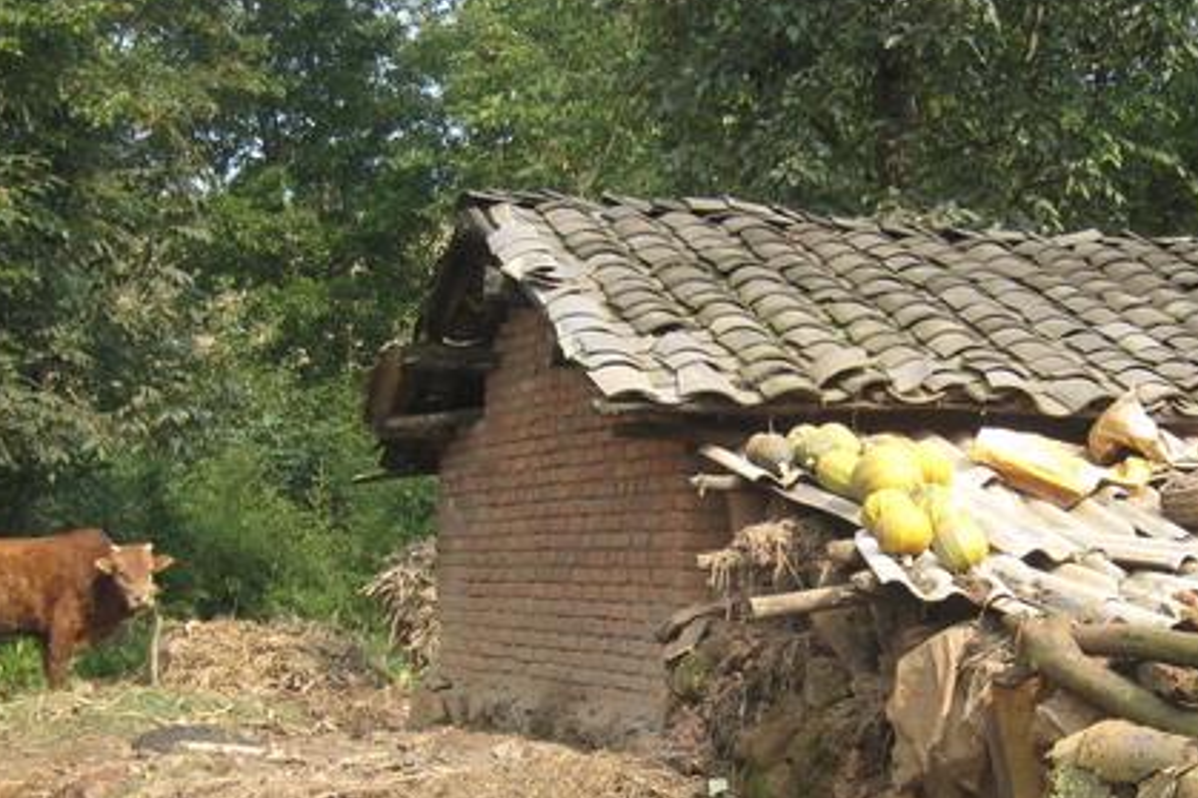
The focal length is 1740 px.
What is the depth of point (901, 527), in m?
7.04
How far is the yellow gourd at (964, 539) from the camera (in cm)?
692.2
